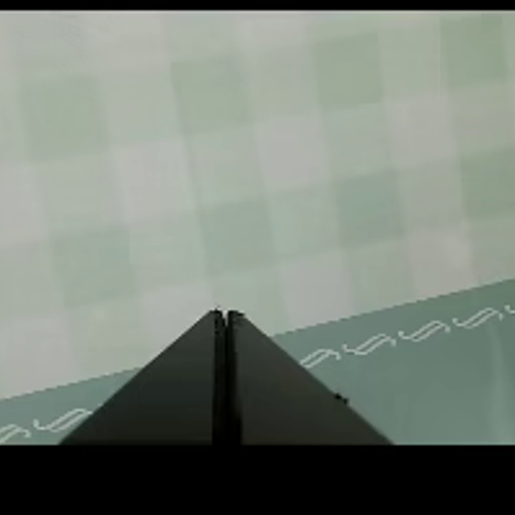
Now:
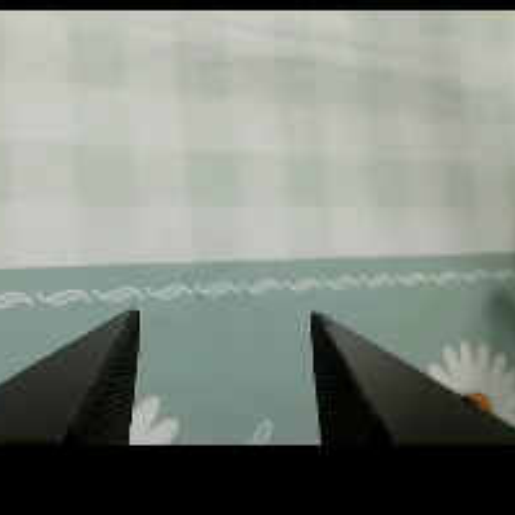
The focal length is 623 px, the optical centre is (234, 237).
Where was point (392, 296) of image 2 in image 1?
[496, 335]
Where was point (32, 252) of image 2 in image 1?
[21, 378]
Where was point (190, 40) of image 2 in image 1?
[177, 53]
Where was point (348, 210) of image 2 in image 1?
[426, 235]
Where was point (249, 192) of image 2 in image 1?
[284, 243]
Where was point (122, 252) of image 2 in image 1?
[129, 355]
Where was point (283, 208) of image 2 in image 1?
[333, 253]
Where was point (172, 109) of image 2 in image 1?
[166, 159]
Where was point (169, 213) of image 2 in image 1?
[180, 295]
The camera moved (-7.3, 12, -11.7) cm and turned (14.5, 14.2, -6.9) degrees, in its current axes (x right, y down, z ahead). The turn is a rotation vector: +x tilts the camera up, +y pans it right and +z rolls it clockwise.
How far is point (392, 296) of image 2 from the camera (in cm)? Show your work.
Match in image 1: (496, 335)
Lens distortion: small
With the camera's turn undone = (496, 335) rotated by (-14.5, -14.2, 6.9) degrees = (318, 517)
Parallax in y = 517 - 296 = 221 px
Pixels from centre = 517 - 237 = 280 px
Depth = (focal length * move down - pixels from centre * move ahead) / parallax = (623 * 12 - 280 * (-11.7)) / 221 = (7476 - (-3276)) / 221 = 10752 / 221 = 48.7 cm
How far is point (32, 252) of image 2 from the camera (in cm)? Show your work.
Match in image 1: (21, 378)
Lens distortion: small
With the camera's turn undone = (21, 378) rotated by (-14.5, -14.2, 6.9) degrees = (-237, 547)
Parallax in y = 547 - 252 = 295 px
Pixels from centre = 547 - 237 = 310 px
Depth = (focal length * move down - pixels from centre * move ahead) / parallax = (623 * 12 - 310 * (-11.7)) / 295 = (7476 - (-3627)) / 295 = 11103 / 295 = 37.6 cm
